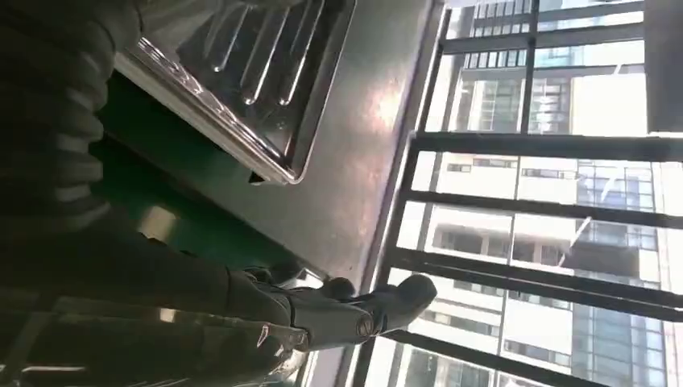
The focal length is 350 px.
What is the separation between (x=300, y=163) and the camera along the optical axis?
32.9cm

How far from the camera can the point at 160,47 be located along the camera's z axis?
7.85 inches
